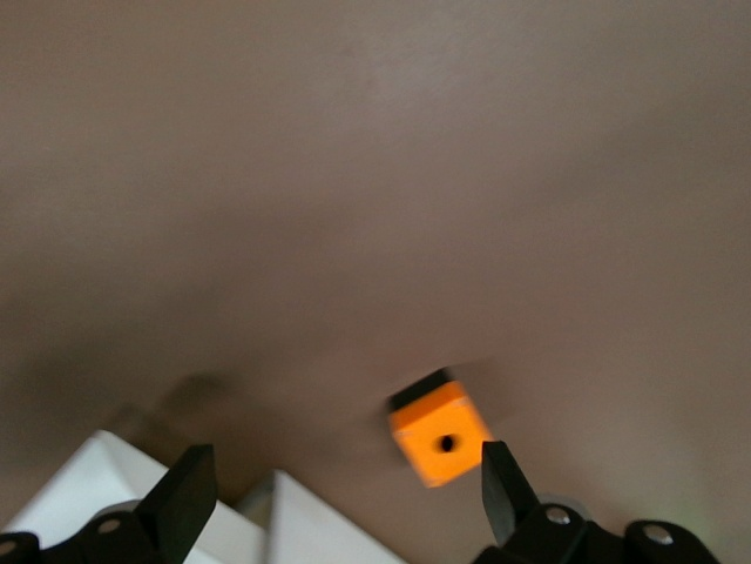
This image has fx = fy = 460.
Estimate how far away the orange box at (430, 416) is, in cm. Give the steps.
Actual size ≈ 9.8 cm
Edges: (413, 385), (463, 473)
Apparent size = √((463 - 413)² + (473 - 385)²) = 101 px
Depth = focal length × actual size / apparent size = 460 × 9.8 / 101 = 44.6 cm
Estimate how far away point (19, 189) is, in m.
0.386
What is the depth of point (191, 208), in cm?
40.7
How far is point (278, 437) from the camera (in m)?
0.481
